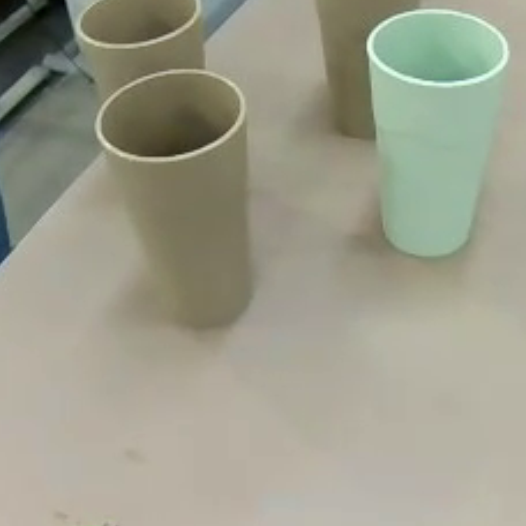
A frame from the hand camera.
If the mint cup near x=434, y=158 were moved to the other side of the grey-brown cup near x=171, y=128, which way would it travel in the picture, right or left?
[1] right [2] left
[2] left
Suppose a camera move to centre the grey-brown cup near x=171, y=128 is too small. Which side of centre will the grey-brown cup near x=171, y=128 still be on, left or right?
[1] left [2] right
[1] left
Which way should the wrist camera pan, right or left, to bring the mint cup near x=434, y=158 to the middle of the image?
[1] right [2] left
[1] right
